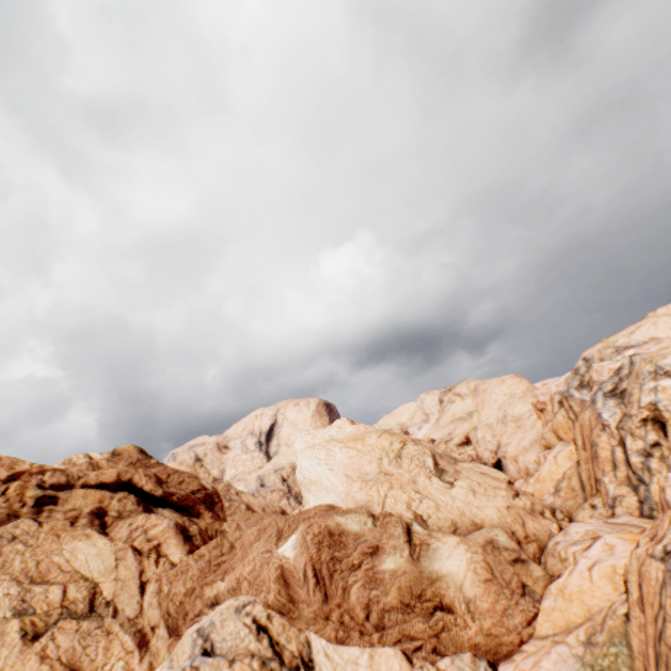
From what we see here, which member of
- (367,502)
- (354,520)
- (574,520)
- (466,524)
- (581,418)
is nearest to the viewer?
(354,520)

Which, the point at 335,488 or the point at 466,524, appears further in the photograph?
the point at 335,488

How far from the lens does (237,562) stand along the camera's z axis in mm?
29774

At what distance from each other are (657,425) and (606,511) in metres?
8.49

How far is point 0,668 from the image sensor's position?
80.2ft

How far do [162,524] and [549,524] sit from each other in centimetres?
3190

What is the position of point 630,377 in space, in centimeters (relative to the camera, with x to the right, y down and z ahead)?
(2525, 397, 4002)

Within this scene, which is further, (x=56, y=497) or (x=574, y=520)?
(x=574, y=520)

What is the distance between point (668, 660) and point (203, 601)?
83.4ft

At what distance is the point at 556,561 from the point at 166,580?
1108 inches

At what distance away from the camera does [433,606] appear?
26508 millimetres

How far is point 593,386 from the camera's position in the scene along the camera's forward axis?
164ft

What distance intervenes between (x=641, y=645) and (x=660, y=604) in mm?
3700

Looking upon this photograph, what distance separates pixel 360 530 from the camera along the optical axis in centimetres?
2926

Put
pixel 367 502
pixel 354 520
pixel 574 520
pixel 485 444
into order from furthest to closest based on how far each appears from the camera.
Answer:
pixel 485 444
pixel 574 520
pixel 367 502
pixel 354 520

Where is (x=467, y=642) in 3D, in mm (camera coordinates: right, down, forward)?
(7875, 18427, 26047)

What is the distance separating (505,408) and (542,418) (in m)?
8.72

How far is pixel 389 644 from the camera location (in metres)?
25.5

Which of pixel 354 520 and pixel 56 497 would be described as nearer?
pixel 354 520

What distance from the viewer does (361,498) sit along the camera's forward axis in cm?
3764

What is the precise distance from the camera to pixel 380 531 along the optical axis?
2936 cm

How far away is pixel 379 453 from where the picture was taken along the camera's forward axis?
128 feet

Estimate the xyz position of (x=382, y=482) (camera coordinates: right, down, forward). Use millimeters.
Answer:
(3858, 12512, 37683)
